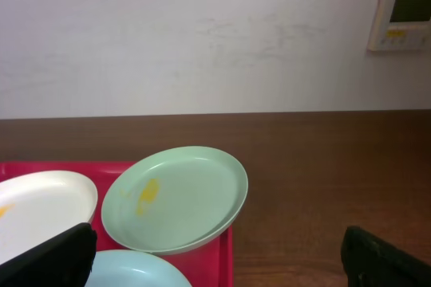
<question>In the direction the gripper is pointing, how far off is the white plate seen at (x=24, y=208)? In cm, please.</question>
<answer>20.5</answer>
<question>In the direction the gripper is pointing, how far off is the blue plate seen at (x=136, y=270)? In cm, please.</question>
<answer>10.8</answer>
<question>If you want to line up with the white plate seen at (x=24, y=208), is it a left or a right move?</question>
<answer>left</answer>
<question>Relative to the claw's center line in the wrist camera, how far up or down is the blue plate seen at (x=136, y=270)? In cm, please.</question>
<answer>down by 15.1</answer>
